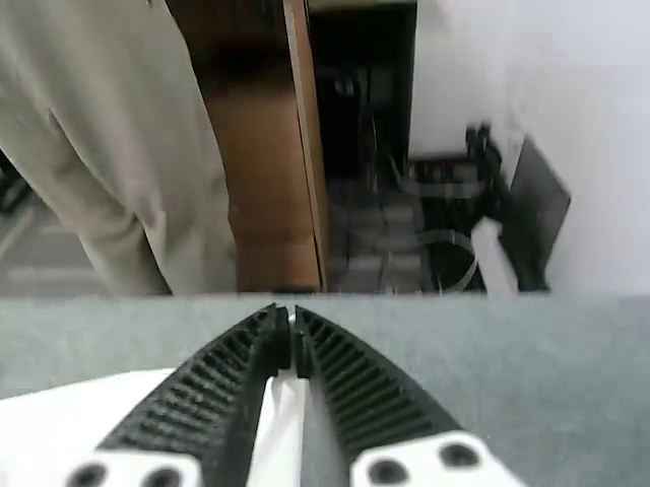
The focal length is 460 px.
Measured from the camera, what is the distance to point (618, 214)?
648 millimetres

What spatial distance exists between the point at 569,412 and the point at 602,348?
0.212 ft

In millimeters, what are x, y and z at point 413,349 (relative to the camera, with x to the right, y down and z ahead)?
(80, 96, 393)

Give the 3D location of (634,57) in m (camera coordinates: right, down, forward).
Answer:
(0.413, -0.236, 0.603)

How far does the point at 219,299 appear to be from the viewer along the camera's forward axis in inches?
18.48

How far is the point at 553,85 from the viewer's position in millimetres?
817

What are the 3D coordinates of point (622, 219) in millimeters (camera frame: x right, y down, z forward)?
(420, -24, 642)

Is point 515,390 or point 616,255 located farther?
point 616,255

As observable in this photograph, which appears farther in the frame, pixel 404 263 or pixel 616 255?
pixel 404 263

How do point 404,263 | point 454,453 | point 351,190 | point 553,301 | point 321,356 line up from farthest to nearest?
point 351,190
point 404,263
point 553,301
point 321,356
point 454,453

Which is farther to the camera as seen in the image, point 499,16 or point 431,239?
point 431,239

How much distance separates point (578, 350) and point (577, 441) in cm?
7.4

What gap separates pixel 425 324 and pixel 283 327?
0.999 ft

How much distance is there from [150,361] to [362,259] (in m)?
1.004

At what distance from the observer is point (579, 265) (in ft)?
2.446

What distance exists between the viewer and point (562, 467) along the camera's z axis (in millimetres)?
319

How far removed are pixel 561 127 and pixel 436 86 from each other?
0.517 metres

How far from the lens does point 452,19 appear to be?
3.627ft

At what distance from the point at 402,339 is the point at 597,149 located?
49.8 centimetres

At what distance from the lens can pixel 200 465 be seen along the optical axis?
7.5 cm

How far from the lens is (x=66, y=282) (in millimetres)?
1444

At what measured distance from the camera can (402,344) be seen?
39.7 centimetres

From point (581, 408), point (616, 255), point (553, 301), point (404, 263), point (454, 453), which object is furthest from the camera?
point (404, 263)
